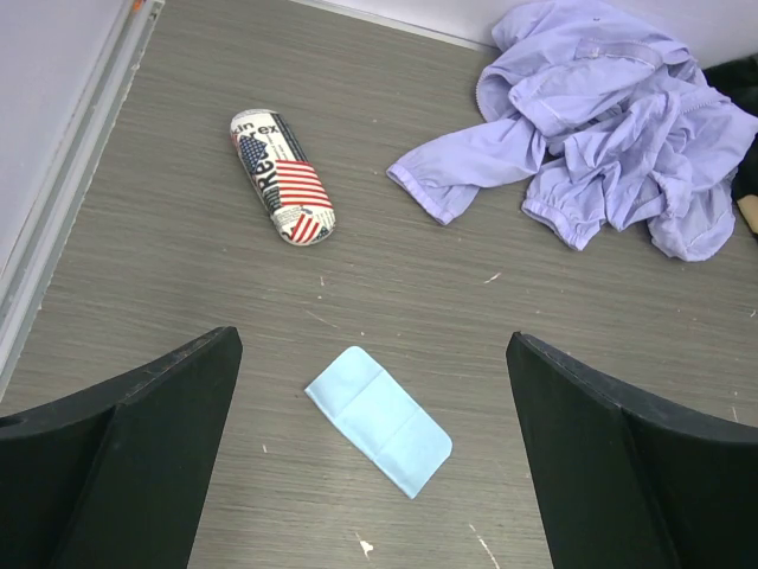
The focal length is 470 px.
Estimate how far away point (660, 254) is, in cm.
56.5
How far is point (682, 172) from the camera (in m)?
0.535
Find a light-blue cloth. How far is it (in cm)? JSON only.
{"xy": [357, 394], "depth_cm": 43.6}
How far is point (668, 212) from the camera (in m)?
0.520
